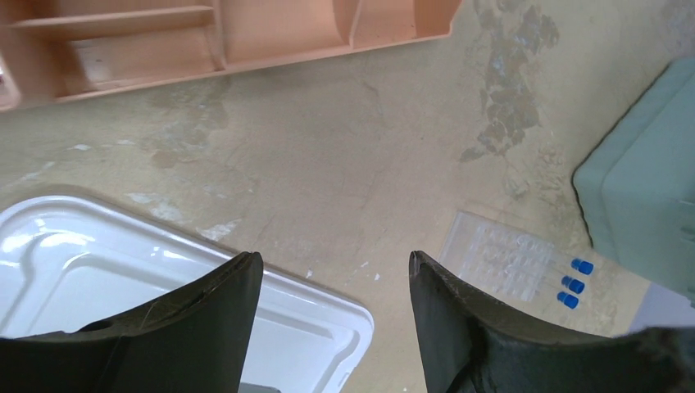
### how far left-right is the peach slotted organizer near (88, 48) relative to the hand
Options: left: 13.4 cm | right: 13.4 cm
left: 13.4 cm

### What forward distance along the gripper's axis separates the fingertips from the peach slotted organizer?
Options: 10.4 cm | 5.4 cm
10.4 cm

